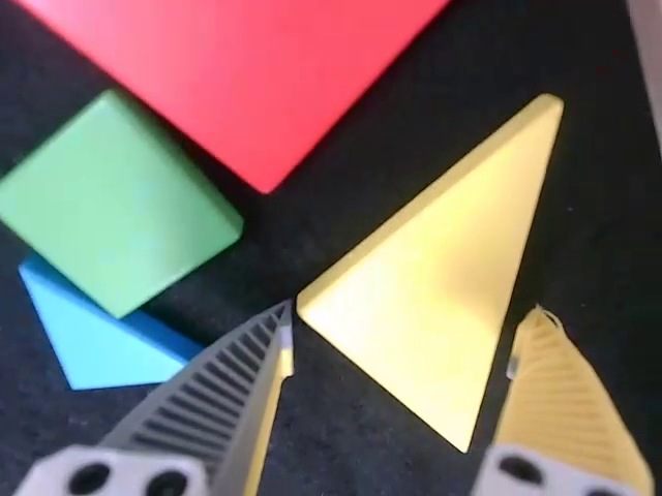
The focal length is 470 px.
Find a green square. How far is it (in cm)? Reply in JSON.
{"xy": [109, 200], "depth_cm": 9.4}
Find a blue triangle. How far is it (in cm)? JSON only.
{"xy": [101, 350], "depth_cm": 10.6}
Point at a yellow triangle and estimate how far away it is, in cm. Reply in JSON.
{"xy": [412, 304], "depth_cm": 11.7}
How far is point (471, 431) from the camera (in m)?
0.140
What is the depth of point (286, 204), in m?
0.106
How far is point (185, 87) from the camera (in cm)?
8.9
